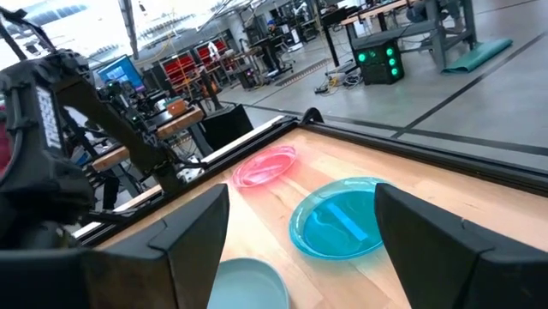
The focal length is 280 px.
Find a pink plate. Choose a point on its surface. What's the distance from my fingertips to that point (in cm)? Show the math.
Where the fingertips would meet: at (300, 200), depth: about 10.9 cm
Pink plate: at (265, 166), depth: about 63.8 cm
Ahead = object depth - fingertip depth = 63.8 - 10.9 = 52.9 cm
Right of the fingertips: about -2.8 cm
Down from the fingertips: about 1.1 cm
Distance = sqrt(ahead^2 + right^2 + down^2) = sqrt(52.9^2 + (-2.8)^2 + 1.1^2) = 53.0 cm
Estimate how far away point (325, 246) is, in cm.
34.7
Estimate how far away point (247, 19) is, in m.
5.00
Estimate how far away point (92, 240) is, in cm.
62.5
